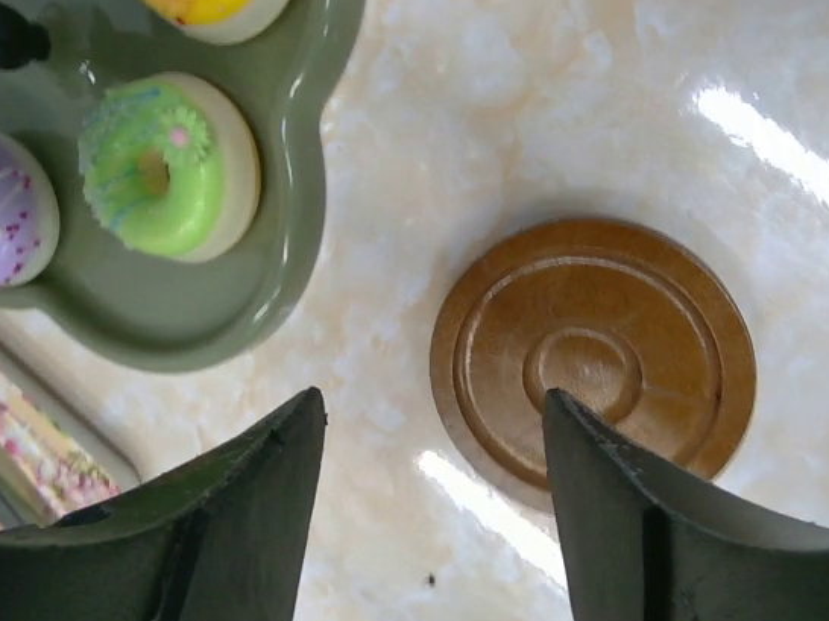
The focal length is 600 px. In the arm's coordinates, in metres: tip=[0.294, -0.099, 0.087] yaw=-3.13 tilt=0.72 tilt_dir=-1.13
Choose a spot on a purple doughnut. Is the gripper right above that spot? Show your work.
Purple doughnut: pixel (9, 195)
Going straight down, the gripper lands at: (503, 336)
Offset right in the picture ≈ -0.204 m
Offset up in the picture ≈ 0.047 m
Picture right, in the arm's axes = (cos(yaw), sin(yaw)) = (cos(-3.13), sin(-3.13)) = (-1.000, -0.012)
Picture up, in the arm's axes = (-sin(yaw), cos(yaw)) = (0.012, -1.000)
Move = offset right × picture right + offset up × picture up = -0.204 × (-1.000, -0.012) + 0.047 × (0.012, -1.000) = (0.205, -0.045) m
Target = tip + move = (0.294, -0.099) + (0.205, -0.045) = (0.499, -0.144) m
Distance to move = √(0.205² + (-0.045)²) = 0.210 m
Lined up (within 0.02 m)? 0.210 ≥ 0.02, so no
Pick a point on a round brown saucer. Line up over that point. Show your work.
Round brown saucer: pixel (598, 308)
Going straight down, the gripper lands at: (503, 336)
Offset right in the picture ≈ 0.032 m
Offset up in the picture ≈ 0.013 m
Picture right, in the arm's axes = (cos(yaw), sin(yaw)) = (cos(-3.13), sin(-3.13)) = (-1.000, -0.012)
Picture up, in the arm's axes = (-sin(yaw), cos(yaw)) = (0.012, -1.000)
Move = offset right × picture right + offset up × picture up = 0.032 × (-1.000, -0.012) + 0.013 × (0.012, -1.000) = (-0.032, -0.013) m
Target = tip + move = (0.294, -0.099) + (-0.032, -0.013) = (0.262, -0.112) m
Distance to move = √((-0.032)² + (-0.013)²) = 0.035 m
Lined up before the move (within 0.02 m)? 0.035 ≥ 0.02, so no
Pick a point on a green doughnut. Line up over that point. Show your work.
Green doughnut: pixel (151, 163)
Going straight down, the gripper lands at: (503, 336)
Offset right in the picture ≈ -0.126 m
Offset up in the picture ≈ 0.059 m
Picture right, in the arm's axes = (cos(yaw), sin(yaw)) = (cos(-3.13), sin(-3.13)) = (-1.000, -0.012)
Picture up, in the arm's axes = (-sin(yaw), cos(yaw)) = (0.012, -1.000)
Move = offset right × picture right + offset up × picture up = -0.126 × (-1.000, -0.012) + 0.059 × (0.012, -1.000) = (0.127, -0.057) m
Target = tip + move = (0.294, -0.099) + (0.127, -0.057) = (0.421, -0.156) m
Distance to move = √(0.127² + (-0.057)²) = 0.139 m
Lined up before the move (within 0.02 m)? 0.139 ≥ 0.02, so no
